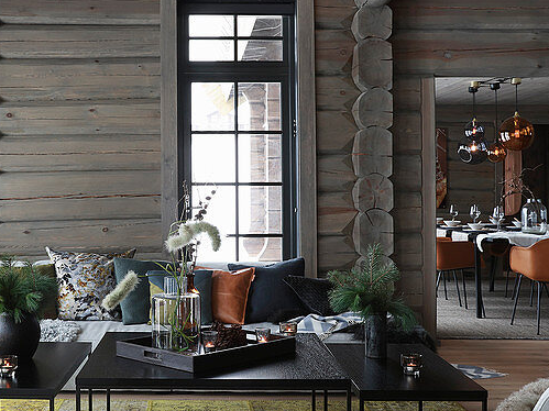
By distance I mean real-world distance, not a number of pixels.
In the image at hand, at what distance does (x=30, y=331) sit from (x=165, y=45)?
2.79 meters

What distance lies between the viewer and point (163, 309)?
322 centimetres

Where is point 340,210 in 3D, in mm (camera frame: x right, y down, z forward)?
(484, 38, 5479)

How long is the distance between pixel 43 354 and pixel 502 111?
9553 mm

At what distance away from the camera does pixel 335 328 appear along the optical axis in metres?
4.53

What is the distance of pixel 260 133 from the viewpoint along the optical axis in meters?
5.55

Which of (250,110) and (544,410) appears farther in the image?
(250,110)

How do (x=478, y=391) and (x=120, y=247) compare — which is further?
(x=120, y=247)

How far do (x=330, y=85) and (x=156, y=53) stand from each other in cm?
132

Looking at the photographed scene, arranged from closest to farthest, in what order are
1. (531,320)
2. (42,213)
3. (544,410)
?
1. (544,410)
2. (42,213)
3. (531,320)

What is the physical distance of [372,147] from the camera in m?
5.41

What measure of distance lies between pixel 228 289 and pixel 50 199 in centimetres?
160

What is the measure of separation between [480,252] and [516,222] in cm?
183

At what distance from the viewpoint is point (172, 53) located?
5310 millimetres

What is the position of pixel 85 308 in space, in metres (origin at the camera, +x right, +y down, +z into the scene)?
(-1.23, 0.67, 4.57)

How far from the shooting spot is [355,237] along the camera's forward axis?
17.9 ft

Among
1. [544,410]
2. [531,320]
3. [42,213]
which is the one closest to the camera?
[544,410]

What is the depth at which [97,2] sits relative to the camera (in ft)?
17.3

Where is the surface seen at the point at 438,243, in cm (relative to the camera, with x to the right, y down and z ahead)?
(178, 42, 814)

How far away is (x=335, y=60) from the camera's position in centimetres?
547

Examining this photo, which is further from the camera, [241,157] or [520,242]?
[520,242]

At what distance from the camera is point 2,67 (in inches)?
204

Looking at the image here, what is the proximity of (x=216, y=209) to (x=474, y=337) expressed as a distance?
95.8 inches
